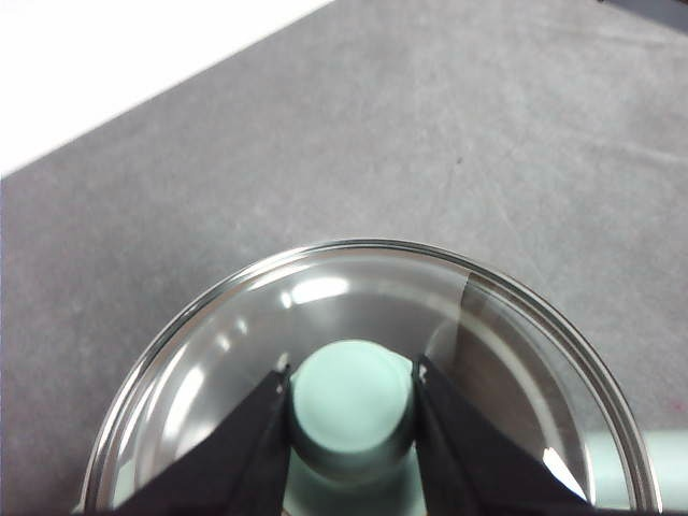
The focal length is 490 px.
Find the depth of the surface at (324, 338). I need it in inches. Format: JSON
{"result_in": 7.3}
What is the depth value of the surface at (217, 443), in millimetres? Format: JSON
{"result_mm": 83}
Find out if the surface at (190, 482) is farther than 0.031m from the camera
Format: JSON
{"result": true}
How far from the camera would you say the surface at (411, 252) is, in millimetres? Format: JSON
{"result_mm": 183}
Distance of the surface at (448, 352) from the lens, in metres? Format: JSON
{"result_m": 0.167}
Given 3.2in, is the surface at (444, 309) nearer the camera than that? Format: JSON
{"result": false}
